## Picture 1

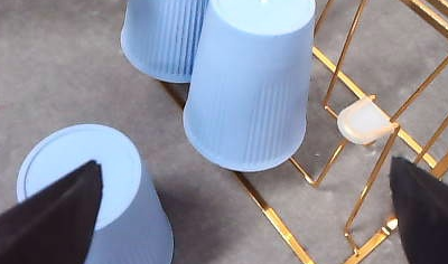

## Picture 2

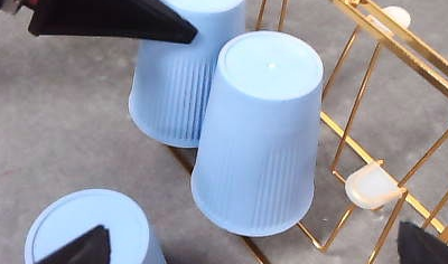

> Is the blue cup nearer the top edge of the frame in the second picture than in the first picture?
no
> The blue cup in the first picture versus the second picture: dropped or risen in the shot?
risen
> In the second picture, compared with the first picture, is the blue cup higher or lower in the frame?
lower
